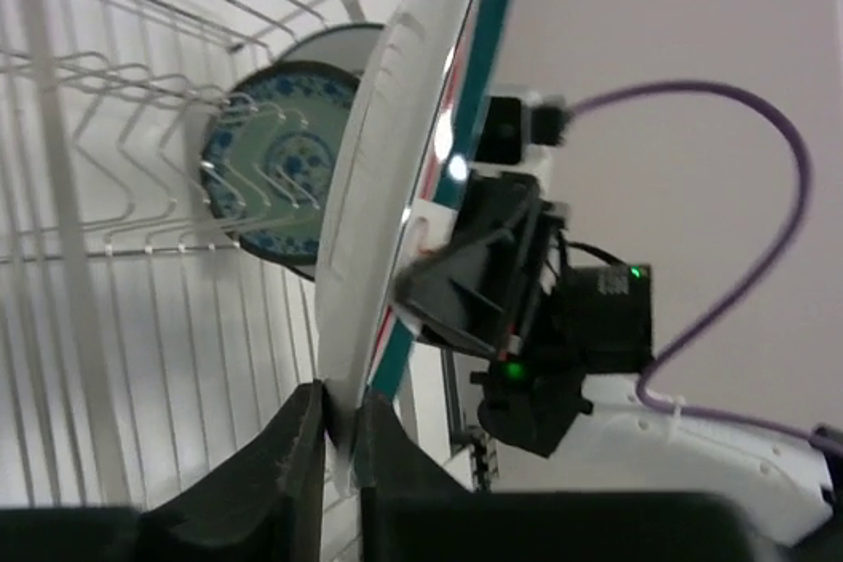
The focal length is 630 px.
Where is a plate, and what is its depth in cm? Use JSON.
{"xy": [270, 150], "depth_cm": 47.0}
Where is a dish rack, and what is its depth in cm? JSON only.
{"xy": [106, 348], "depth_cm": 38.9}
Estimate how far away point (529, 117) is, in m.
0.36
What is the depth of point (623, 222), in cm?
96.1
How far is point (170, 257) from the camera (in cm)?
44.4
